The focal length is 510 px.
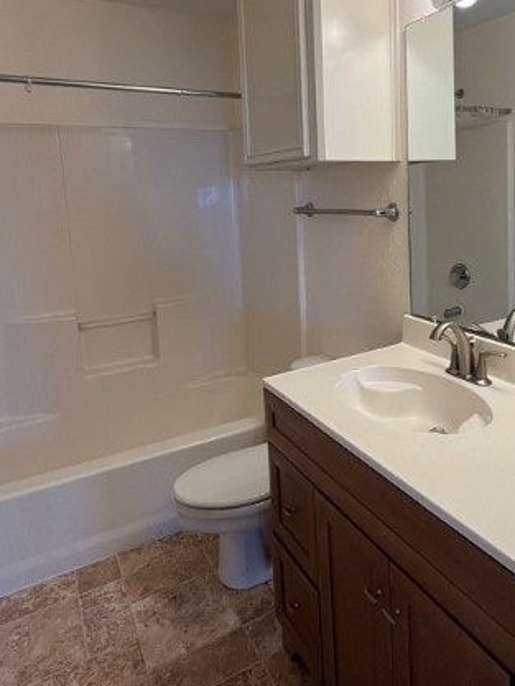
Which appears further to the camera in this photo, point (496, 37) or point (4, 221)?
point (4, 221)

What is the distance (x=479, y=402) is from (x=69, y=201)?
2142mm

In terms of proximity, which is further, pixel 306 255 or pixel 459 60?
pixel 306 255

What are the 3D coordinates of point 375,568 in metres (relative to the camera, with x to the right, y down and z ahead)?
(0.25, 0.44, 1.11)

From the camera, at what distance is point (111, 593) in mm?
2141

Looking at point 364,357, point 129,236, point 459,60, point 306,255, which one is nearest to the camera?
point 459,60

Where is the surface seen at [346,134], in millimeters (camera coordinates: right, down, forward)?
(270, -636, 1441)

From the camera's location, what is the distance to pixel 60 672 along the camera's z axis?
186 centimetres

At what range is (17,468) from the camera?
266 cm

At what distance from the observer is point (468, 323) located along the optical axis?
1460 millimetres

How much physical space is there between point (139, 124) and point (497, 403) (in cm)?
220

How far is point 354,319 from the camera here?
6.39 feet

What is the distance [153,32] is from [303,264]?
145cm

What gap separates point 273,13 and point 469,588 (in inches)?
63.8

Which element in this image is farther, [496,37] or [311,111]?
[311,111]

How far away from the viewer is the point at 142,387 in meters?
2.92

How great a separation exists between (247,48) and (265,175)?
0.83 meters

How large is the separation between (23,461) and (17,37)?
76.0 inches

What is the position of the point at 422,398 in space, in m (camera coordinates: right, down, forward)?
(0.47, 0.15, 1.45)

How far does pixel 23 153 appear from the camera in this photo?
2.44m

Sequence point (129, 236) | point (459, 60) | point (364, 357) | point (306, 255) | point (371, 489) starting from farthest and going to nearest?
point (129, 236), point (306, 255), point (364, 357), point (459, 60), point (371, 489)

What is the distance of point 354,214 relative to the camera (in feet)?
5.87

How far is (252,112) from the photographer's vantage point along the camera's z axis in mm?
1790
